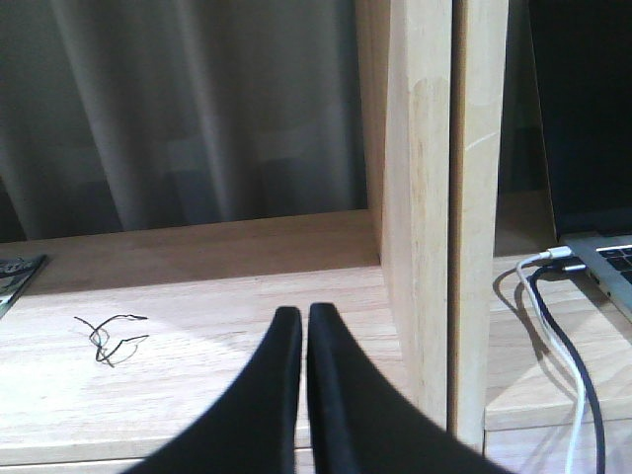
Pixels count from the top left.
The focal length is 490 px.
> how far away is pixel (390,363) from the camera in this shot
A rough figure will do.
34 centimetres
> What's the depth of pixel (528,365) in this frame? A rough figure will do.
33 centimetres
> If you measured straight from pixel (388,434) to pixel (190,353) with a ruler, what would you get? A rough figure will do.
33 centimetres
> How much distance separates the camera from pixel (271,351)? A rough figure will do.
9 centimetres
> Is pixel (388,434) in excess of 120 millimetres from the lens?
Nope
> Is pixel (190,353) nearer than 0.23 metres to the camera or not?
Nope
